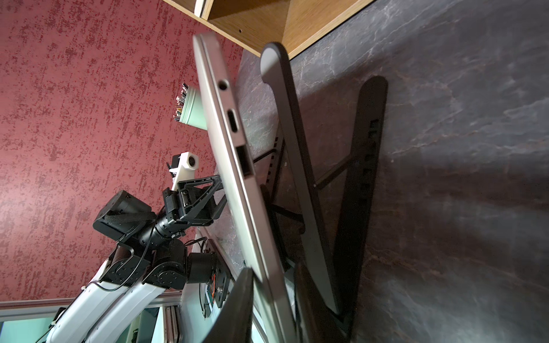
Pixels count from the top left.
Operator: Is pixel (417, 320) less than 6cm from the camera? (yes/no)
Robot: No.
Operator: Need depth of pixel (424, 149) from the camera. [cm] Digits only.
Robot: 15.5
Operator: Looking at this photo, what's the depth of pixel (303, 309), in cm? Digits only.
Robot: 7.1
